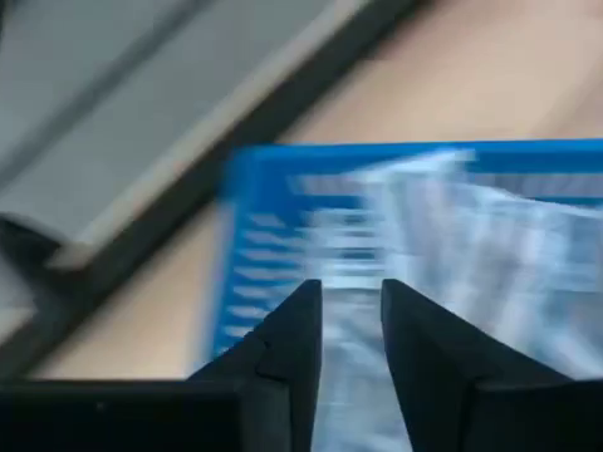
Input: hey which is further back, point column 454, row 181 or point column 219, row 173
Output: point column 219, row 173
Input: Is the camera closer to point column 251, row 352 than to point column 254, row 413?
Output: nope
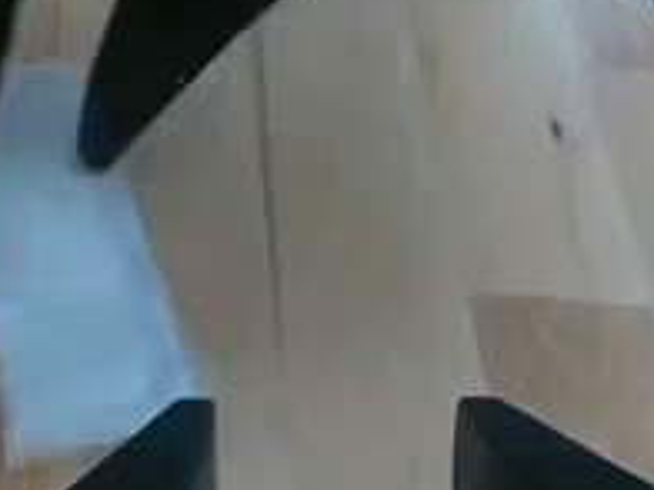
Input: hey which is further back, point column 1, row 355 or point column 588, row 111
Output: point column 588, row 111
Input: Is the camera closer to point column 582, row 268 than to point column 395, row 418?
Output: nope
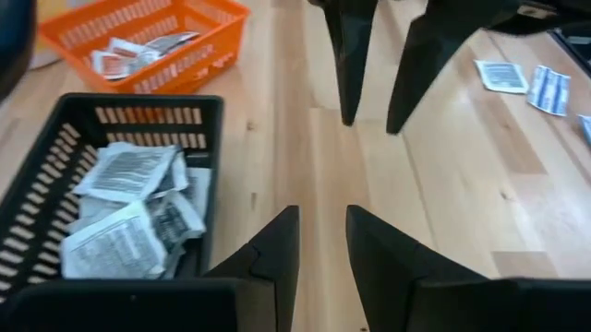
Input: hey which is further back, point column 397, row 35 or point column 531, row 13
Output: point column 397, row 35
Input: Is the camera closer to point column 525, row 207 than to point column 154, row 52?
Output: yep
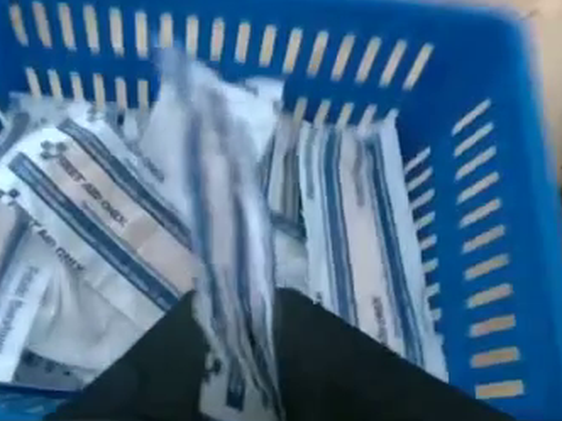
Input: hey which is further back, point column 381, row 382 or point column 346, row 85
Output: point column 346, row 85
